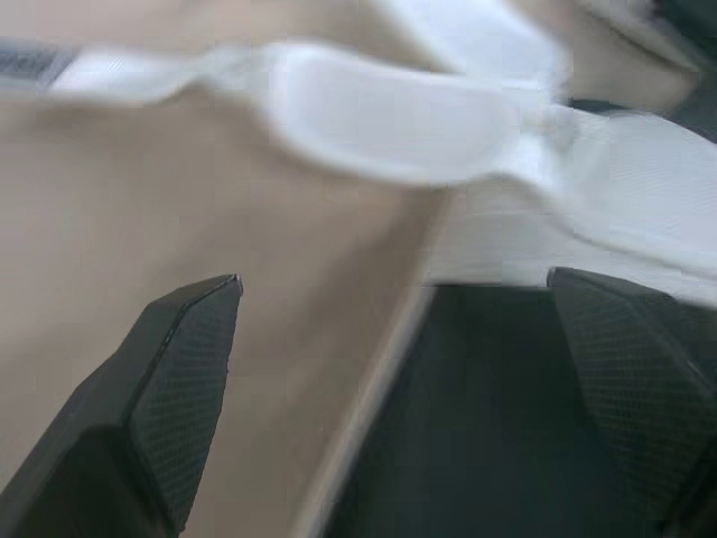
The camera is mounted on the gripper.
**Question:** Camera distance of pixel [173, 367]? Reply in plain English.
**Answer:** The camera is 2.6 inches from pixel [173, 367].

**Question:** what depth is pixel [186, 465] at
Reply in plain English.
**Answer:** I'd estimate 2.7 inches.

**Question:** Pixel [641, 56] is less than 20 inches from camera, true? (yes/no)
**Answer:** Yes

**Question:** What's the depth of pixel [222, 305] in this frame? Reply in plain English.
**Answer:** 3.5 inches or so.

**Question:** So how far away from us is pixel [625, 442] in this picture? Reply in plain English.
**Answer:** Close to 2.9 inches.

